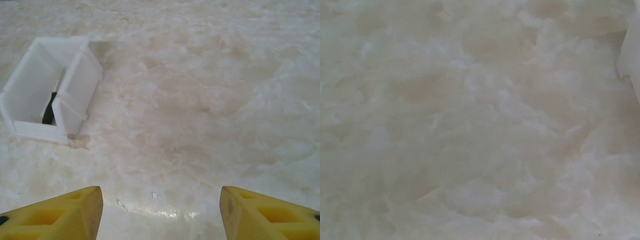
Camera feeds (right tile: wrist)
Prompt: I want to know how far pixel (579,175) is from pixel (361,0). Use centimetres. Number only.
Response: 27.7

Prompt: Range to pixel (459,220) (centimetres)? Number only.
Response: 28.1

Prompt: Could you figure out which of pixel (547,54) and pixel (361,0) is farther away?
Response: pixel (361,0)

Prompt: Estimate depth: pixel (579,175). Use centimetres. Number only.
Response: 28.5

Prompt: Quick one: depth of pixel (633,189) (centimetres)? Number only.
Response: 27.5

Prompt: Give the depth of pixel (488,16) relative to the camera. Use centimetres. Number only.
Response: 36.5

